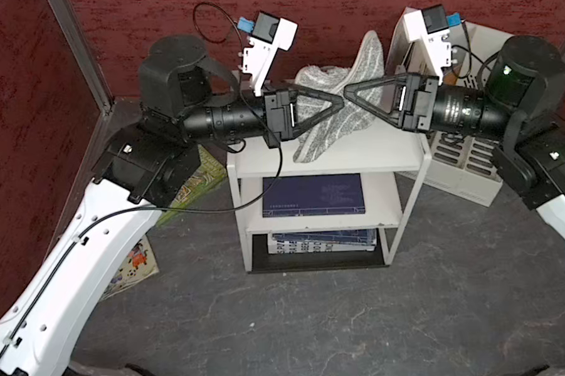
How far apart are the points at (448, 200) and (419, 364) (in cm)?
36.9
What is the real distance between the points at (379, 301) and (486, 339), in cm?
20.7
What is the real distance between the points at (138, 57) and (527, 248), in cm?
102.4
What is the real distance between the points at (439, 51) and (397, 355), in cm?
57.6
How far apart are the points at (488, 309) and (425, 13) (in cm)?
63.6
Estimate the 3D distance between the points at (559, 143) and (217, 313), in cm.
67.3
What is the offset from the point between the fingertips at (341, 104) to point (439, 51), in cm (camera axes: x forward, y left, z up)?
-2.0, -11.4, 6.1
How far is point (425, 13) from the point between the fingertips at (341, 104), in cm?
14.2
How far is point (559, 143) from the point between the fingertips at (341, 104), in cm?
24.0
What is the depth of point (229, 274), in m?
0.927
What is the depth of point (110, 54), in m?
1.153
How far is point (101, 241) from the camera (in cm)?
42.0
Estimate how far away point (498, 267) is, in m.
0.934
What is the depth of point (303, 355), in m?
0.827
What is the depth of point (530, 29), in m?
1.101
